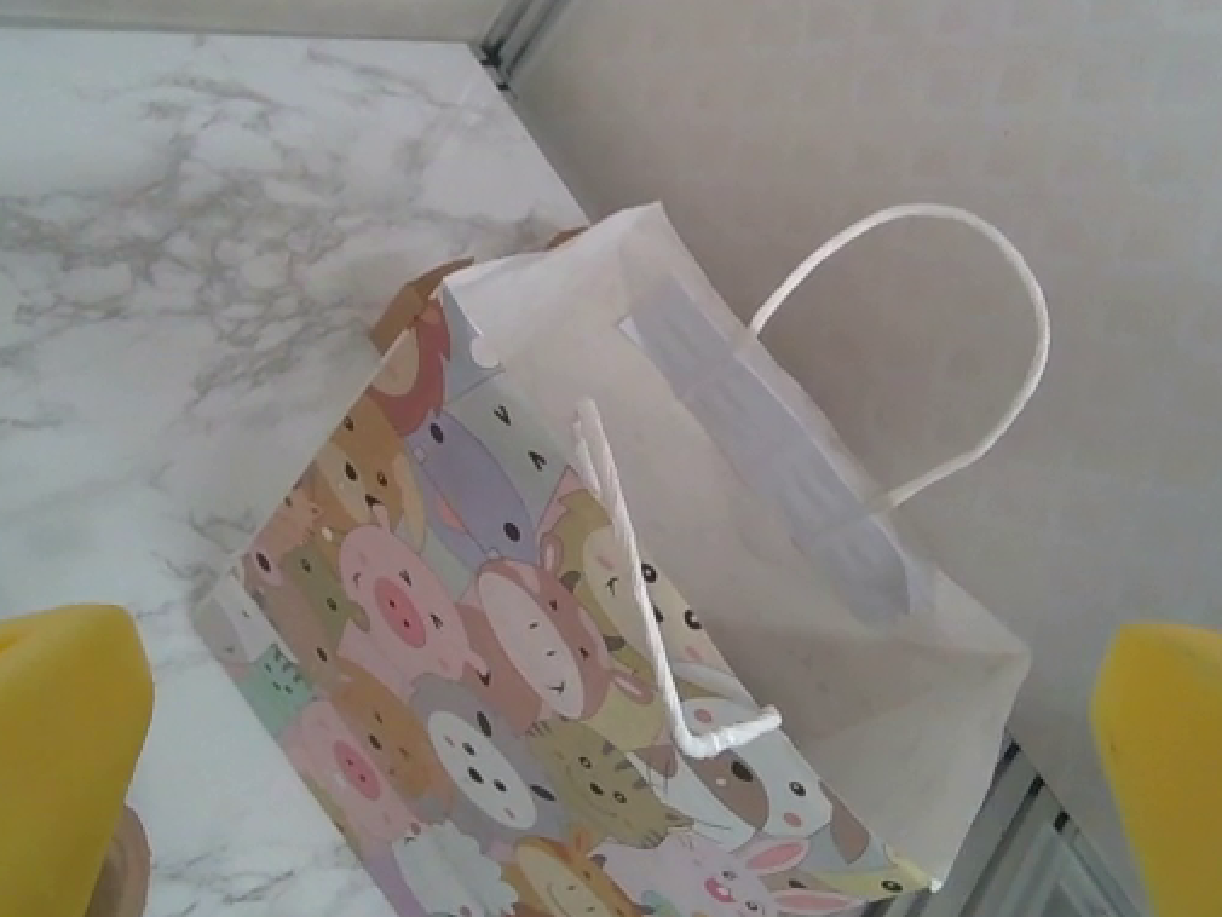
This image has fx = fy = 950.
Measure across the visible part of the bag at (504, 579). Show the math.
Actual span ≈ 28.5 cm
Edge pixels: (226, 579), (947, 579)
Span in pixels = 947 − 226 = 721 px
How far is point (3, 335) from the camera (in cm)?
45.5
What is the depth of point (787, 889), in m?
0.268
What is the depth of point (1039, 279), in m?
0.651
